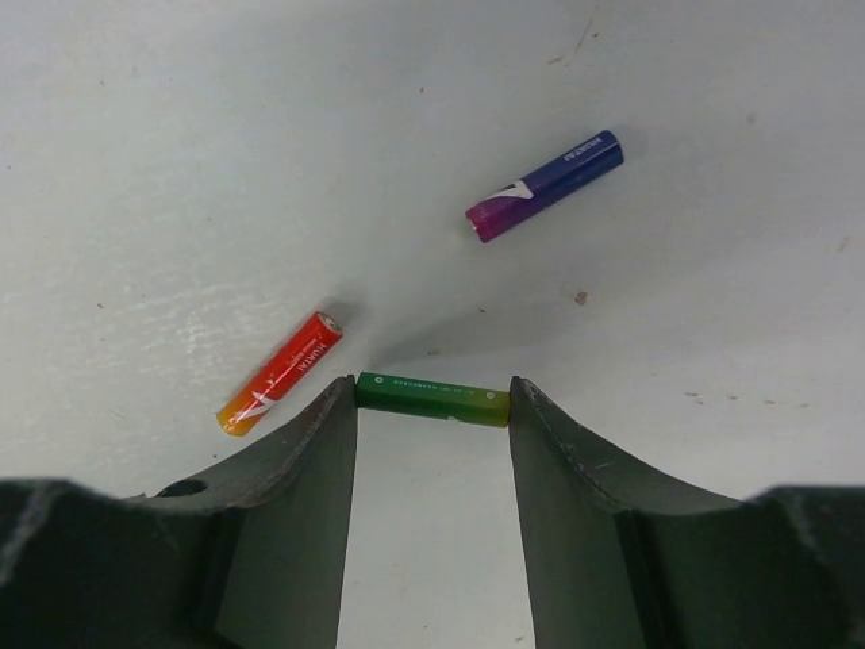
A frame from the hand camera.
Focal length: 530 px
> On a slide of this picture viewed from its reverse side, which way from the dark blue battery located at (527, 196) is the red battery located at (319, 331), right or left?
Right.
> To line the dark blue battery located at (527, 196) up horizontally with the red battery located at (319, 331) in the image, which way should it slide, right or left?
Left.
